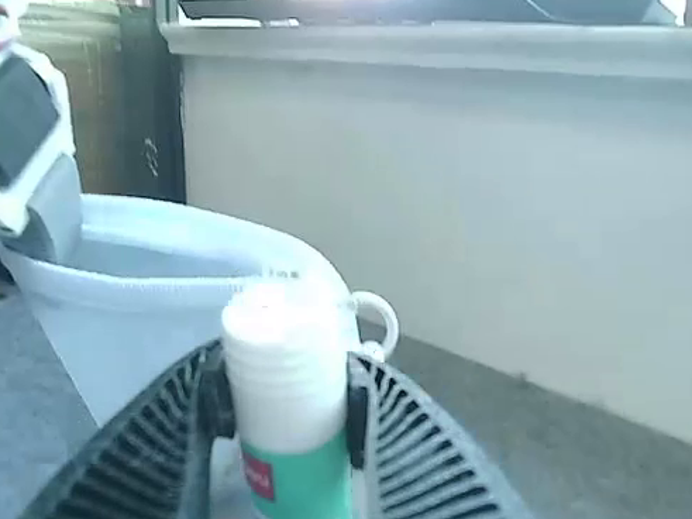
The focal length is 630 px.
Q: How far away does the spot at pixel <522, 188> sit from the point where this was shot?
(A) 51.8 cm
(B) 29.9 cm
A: (A) 51.8 cm
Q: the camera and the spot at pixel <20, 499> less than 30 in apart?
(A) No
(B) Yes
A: (B) Yes
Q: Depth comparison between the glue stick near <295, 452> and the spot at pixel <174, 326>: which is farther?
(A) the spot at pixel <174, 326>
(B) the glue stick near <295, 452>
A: (A) the spot at pixel <174, 326>
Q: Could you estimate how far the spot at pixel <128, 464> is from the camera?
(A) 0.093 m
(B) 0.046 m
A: (A) 0.093 m
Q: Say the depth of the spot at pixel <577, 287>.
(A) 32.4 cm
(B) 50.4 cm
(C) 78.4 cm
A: (B) 50.4 cm
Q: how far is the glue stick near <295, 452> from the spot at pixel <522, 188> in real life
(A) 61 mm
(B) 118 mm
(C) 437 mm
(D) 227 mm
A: (C) 437 mm
